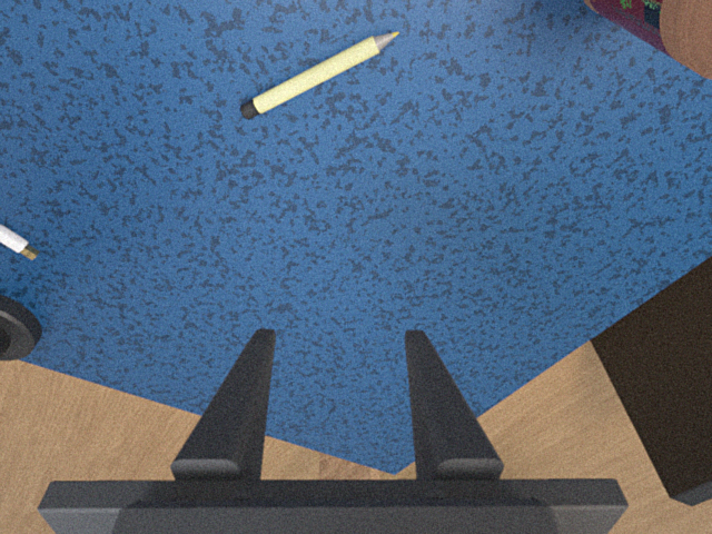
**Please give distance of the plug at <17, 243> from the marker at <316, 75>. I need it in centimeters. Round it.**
The distance is about 31 cm.

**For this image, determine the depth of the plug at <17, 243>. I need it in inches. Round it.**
17 in from the camera.

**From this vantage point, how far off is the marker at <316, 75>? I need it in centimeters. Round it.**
I'd say 33 cm.

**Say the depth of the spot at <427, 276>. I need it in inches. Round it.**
Its depth is about 18 in.

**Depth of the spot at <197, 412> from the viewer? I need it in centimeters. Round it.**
I'd say 61 cm.

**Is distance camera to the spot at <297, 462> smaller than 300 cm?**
yes

